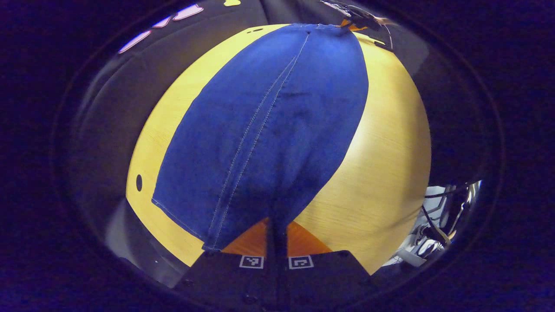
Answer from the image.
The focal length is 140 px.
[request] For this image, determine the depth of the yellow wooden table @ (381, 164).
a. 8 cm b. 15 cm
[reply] b.
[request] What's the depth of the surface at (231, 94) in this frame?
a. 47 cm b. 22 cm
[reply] b.
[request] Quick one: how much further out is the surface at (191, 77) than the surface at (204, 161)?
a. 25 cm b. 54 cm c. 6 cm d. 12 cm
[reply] d.
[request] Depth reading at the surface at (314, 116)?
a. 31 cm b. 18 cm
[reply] b.
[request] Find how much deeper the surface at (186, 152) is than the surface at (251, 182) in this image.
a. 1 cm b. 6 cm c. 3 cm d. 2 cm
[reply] c.
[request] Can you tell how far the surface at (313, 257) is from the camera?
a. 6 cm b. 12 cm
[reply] a.
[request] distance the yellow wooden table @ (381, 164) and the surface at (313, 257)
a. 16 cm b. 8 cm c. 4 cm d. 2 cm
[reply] a.
